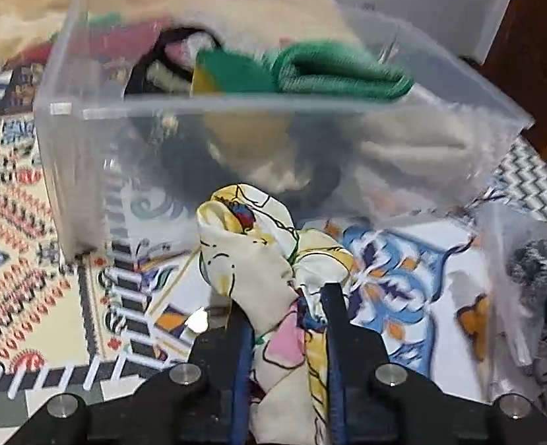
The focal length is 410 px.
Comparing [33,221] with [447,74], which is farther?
[447,74]

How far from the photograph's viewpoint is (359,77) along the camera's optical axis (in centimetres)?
16.6

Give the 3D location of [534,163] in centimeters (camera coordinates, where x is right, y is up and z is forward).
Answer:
(26.0, 5.5, 34.2)

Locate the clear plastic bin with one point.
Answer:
(92, 165)

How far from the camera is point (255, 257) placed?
10.9cm

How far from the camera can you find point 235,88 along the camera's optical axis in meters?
0.190

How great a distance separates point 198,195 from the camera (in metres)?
0.168

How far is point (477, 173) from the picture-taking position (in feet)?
0.755

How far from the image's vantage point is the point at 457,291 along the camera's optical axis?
0.654 ft

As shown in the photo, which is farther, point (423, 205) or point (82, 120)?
point (423, 205)

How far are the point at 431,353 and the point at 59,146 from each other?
174mm

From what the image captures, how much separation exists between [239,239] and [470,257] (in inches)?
6.56

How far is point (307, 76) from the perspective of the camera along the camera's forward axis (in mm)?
167

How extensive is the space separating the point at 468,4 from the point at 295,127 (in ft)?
7.333

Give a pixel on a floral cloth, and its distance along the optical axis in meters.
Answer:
(270, 271), 0.109 meters

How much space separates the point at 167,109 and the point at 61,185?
50 millimetres

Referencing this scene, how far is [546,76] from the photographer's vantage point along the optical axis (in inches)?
63.55

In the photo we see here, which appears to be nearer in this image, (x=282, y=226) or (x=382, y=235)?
(x=282, y=226)

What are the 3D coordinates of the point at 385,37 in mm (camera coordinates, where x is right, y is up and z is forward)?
(95, 155, 309)
